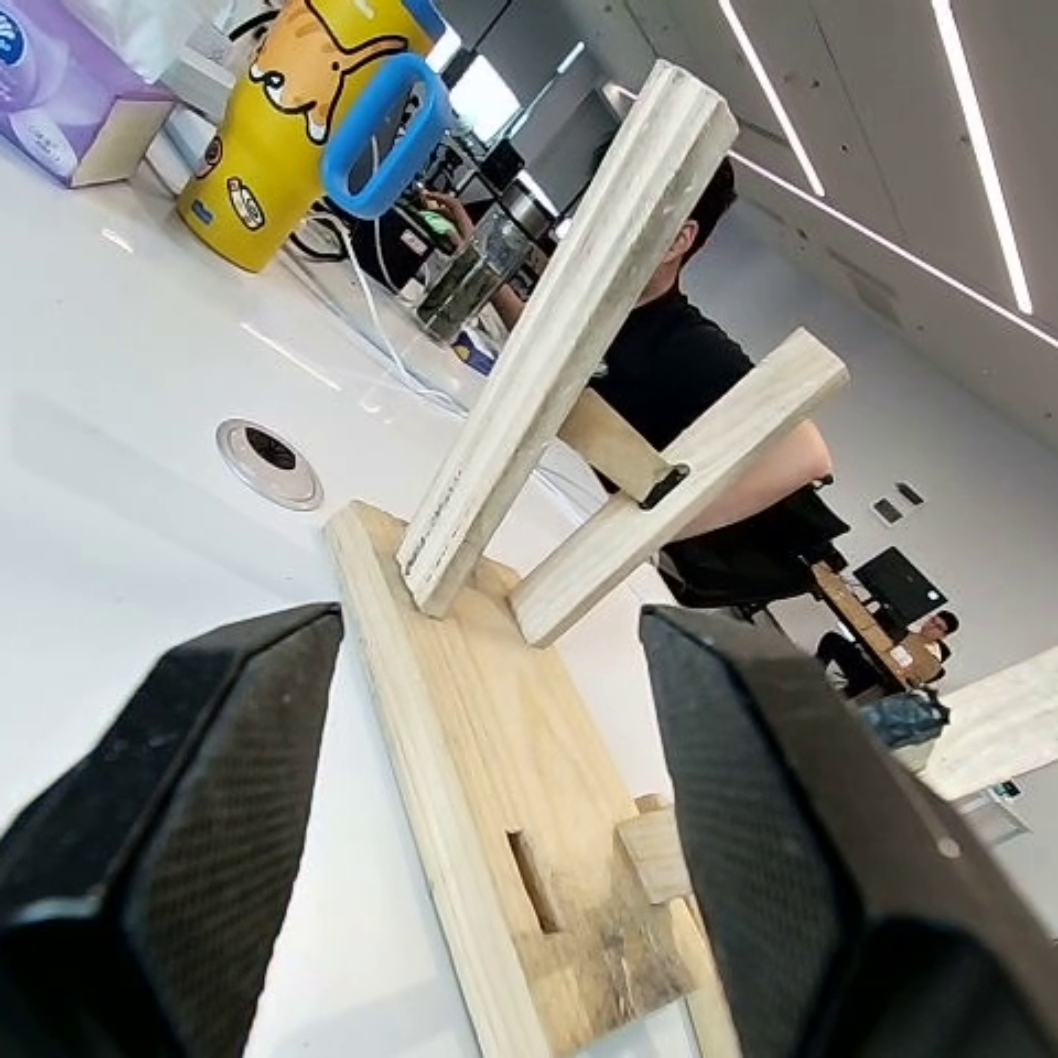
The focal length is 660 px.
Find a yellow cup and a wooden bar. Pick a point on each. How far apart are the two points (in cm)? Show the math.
Yellow cup: pixel (333, 65), depth ≈ 40.7 cm
Wooden bar: pixel (677, 133), depth ≈ 21.4 cm
Difference across the image ≈ 22.9 cm
Depth difference = 40.7 - 21.4 = 19.3 cm
Total distance = √(difference across the image² + depth difference²) = √(22.9² + 19.3²) = 29.9 cm
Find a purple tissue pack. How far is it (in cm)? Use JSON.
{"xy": [20, 60], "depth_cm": 33.3}
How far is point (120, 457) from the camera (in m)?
0.253
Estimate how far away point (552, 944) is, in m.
0.215
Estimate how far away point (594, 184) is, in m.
0.235
